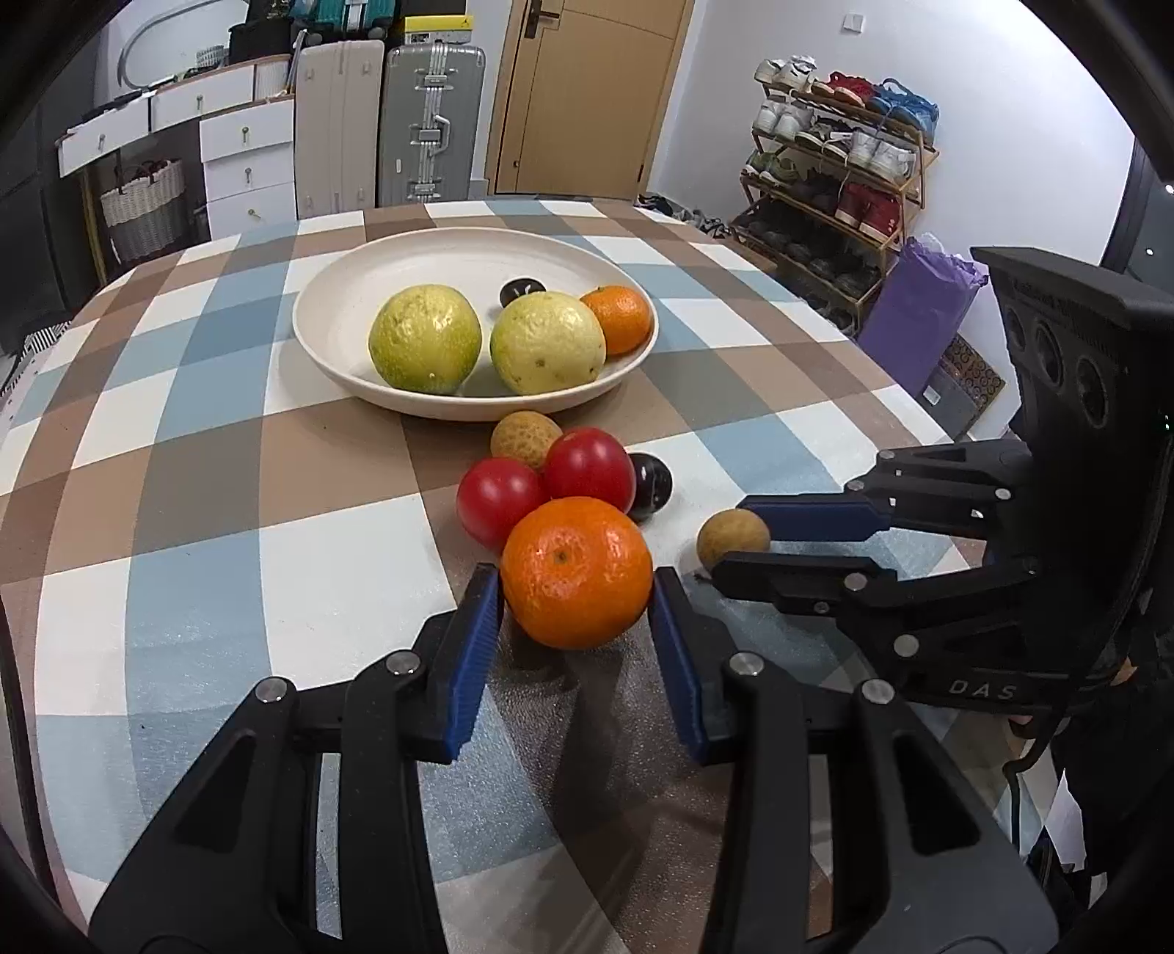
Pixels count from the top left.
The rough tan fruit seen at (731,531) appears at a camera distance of 6 in.
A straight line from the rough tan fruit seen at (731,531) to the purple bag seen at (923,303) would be 53 in long.
